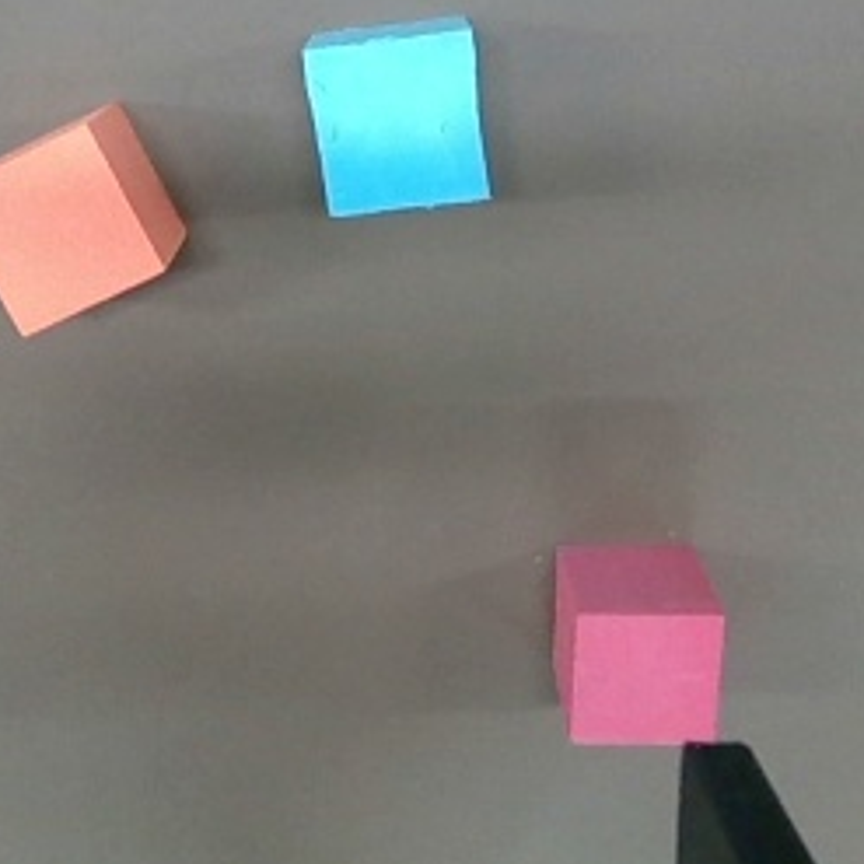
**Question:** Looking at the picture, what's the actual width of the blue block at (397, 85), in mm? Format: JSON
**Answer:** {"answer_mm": 56}

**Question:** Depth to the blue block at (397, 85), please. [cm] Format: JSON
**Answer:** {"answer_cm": 47.1}

